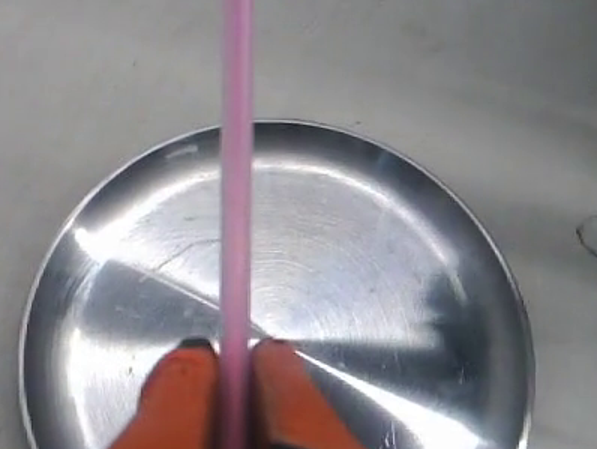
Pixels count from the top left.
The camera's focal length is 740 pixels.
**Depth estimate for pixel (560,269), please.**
16.8 inches.

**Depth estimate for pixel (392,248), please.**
16.7 inches.

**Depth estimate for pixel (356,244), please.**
16.7 inches.

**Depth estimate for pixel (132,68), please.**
18.5 inches.

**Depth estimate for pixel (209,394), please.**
3.8 inches.

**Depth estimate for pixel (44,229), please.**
16.4 inches.

